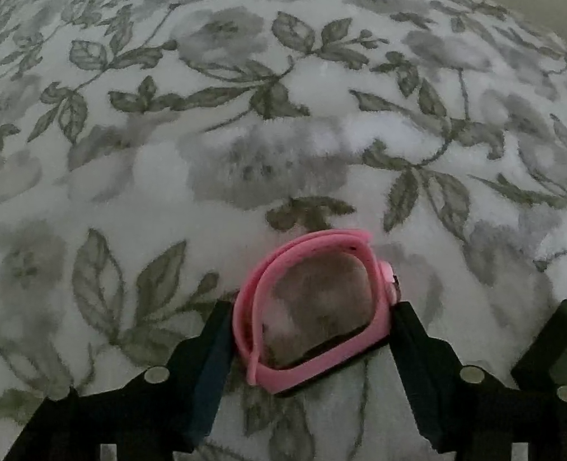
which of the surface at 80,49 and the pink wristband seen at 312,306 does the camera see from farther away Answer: Farther: the surface at 80,49
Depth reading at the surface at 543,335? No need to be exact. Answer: 12 cm from the camera.
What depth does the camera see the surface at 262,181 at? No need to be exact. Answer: The depth is 15 cm.
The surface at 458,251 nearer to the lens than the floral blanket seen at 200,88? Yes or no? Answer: Yes.
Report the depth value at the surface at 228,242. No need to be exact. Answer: That's 14 cm.
